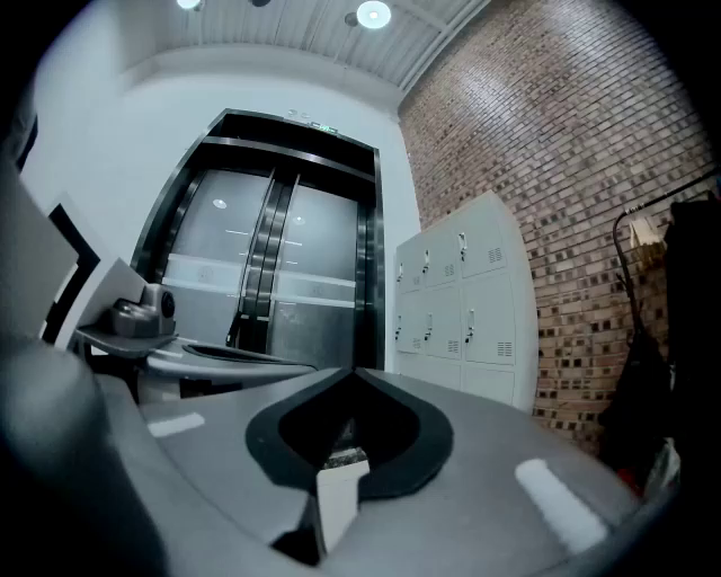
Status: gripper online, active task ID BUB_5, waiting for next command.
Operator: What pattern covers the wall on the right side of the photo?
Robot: The wall on the right has a brick pattern.
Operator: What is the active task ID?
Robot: BUB_5
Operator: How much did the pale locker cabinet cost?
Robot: The photo can't tell us what the cabinet cost.
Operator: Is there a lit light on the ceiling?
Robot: Yes, a round light is lit on the ceiling.
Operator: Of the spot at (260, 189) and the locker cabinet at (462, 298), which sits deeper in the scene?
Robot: Probably the spot at (260, 189).
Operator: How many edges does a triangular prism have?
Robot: Nine edges
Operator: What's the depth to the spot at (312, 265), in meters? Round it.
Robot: The depth is 1.4 m.
